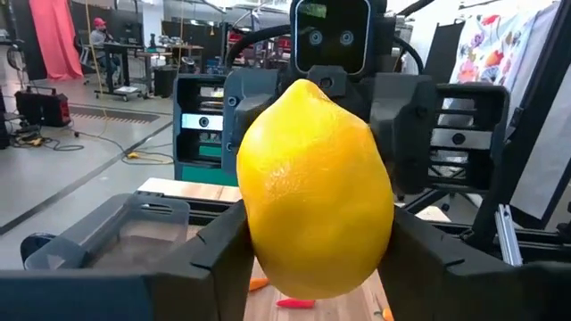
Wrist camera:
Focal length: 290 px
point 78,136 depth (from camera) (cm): 335.7
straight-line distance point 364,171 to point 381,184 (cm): 0.7
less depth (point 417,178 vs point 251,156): point 251,156
